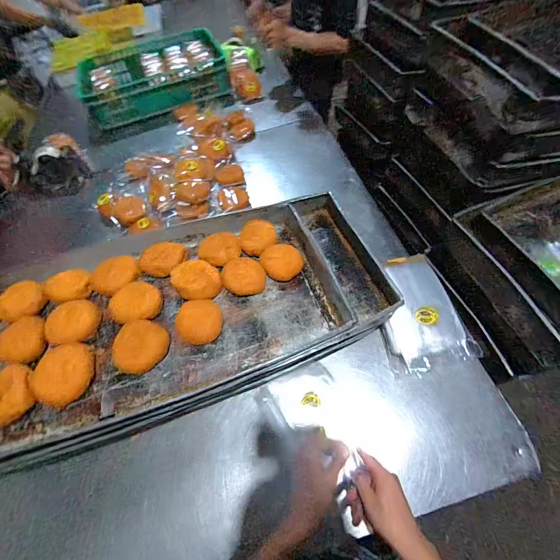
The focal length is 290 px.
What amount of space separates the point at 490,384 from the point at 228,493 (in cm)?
58.7

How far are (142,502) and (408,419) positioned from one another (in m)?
0.566

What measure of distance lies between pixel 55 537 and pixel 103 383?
29.2 cm

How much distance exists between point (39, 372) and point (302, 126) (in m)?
1.210

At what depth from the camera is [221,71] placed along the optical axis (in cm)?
132.2

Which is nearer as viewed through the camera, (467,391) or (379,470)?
(379,470)

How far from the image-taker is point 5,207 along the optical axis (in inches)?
42.90

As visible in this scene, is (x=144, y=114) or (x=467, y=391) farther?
(x=144, y=114)

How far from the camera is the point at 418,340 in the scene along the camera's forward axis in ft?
2.092

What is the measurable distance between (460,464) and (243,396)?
17.69 inches

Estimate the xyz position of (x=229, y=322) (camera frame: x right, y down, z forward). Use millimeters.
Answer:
(-110, 93, 623)

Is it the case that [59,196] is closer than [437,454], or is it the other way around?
[437,454]

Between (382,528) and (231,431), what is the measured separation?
33.7cm

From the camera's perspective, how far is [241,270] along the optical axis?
2.150 ft

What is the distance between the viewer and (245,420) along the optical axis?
62.4cm

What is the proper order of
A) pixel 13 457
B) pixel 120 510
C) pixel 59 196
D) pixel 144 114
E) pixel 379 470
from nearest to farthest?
pixel 379 470 < pixel 13 457 < pixel 120 510 < pixel 59 196 < pixel 144 114

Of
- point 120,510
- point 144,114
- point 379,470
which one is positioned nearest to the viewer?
point 379,470

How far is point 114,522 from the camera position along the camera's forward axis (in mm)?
563

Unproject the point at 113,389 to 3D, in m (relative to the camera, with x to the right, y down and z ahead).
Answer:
(-0.318, 0.209, 0.549)

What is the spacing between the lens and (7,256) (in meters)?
1.096

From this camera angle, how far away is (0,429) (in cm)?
51.4

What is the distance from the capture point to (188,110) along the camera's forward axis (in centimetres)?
138.1

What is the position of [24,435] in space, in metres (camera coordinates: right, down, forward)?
(-0.461, 0.279, 0.519)
